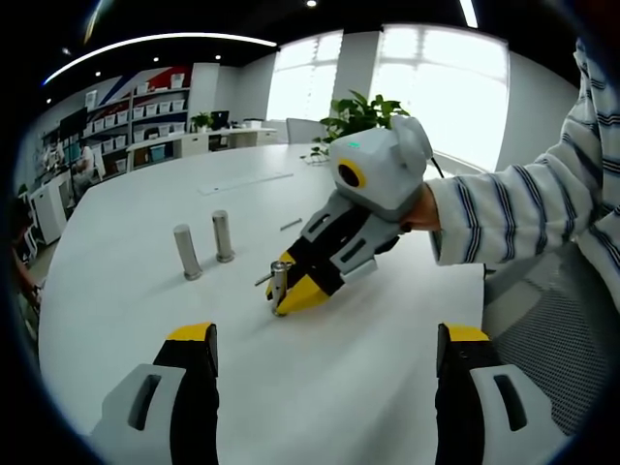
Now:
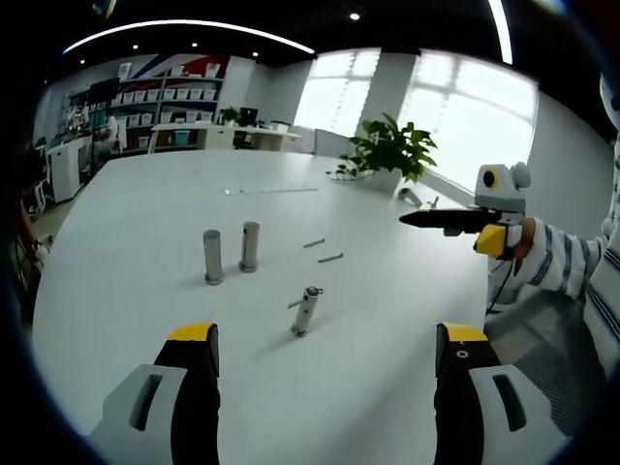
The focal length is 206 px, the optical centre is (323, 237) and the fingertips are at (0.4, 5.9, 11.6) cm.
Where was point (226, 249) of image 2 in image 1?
[199, 243]
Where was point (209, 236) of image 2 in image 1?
[180, 233]
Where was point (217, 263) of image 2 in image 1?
[192, 257]
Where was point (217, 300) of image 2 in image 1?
[197, 294]
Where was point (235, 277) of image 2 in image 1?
[214, 269]
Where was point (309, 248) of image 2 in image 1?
[286, 229]
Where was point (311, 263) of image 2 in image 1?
[289, 243]
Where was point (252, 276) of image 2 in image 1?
[230, 265]
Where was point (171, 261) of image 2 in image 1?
[152, 265]
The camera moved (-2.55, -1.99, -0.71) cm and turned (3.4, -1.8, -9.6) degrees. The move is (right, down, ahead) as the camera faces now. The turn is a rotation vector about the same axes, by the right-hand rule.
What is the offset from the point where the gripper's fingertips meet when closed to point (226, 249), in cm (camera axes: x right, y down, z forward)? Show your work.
In image 1: (199, 243)
Lens distortion: too large to triangulate
Depth ≈ 28.0 cm
Right of the camera ≈ -14.5 cm
Down from the camera ≈ 1.7 cm
From the fingertips = (right, down, depth) − fingertips = (-14.5, 1.7, 28.0) − (0.4, 5.9, 11.6) = (-14.9, -4.2, 16.4) cm
Would closing now pinch that exact spot? no
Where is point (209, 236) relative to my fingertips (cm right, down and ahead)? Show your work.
In image 1: (180, 233)
Lens distortion: too large to triangulate
Depth ≈ 19.2 cm
Right of the camera ≈ -12.0 cm
Down from the camera ≈ -0.1 cm
From the fingertips = (right, down, depth) − fingertips = (-12.0, -0.1, 19.2) − (0.4, 5.9, 11.6) = (-12.4, -6.0, 7.6) cm
Would closing now pinch that exact spot? no
